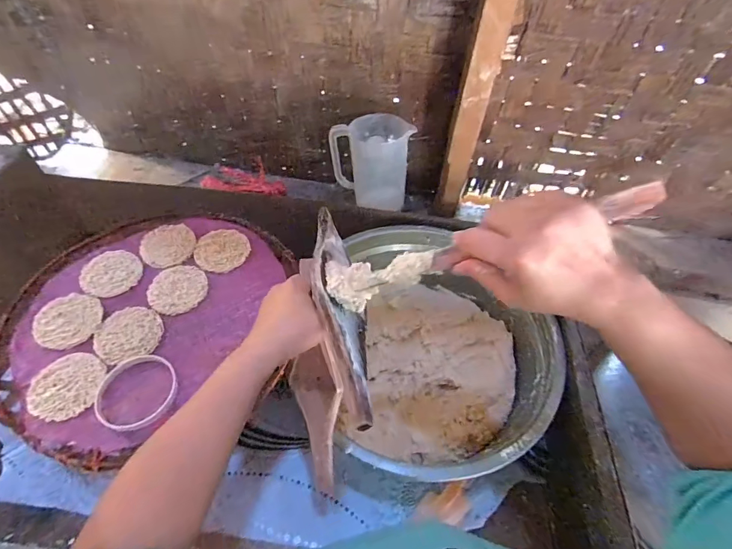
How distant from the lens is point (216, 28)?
677 millimetres

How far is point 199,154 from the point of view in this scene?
90.7 cm

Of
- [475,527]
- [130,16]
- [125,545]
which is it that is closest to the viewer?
[125,545]

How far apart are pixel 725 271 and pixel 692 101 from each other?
365mm

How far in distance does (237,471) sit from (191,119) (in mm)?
688

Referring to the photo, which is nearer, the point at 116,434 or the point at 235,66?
the point at 116,434

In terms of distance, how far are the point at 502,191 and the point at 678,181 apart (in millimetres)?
331

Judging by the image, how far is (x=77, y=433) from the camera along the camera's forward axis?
44.5cm

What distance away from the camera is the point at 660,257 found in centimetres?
86.5

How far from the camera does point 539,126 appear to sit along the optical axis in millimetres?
750

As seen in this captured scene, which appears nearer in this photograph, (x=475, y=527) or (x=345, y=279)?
(x=345, y=279)

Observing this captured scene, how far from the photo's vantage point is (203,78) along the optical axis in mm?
760

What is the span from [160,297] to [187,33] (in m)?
0.471

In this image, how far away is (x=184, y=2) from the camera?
65.0cm

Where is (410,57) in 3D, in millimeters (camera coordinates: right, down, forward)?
(74, -361, 666)

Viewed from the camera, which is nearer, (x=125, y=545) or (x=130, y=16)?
(x=125, y=545)

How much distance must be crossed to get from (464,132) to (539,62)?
0.166 meters

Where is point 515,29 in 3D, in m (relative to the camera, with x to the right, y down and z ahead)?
(0.234, -0.382, 0.624)

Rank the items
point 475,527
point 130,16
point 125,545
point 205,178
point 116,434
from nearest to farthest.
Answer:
1. point 125,545
2. point 116,434
3. point 475,527
4. point 130,16
5. point 205,178

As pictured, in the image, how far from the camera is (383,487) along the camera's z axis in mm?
612

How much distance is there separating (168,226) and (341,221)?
0.949ft

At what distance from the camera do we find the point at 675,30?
59.8cm

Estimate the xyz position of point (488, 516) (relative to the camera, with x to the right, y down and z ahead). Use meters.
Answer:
(0.183, 0.362, 0.598)
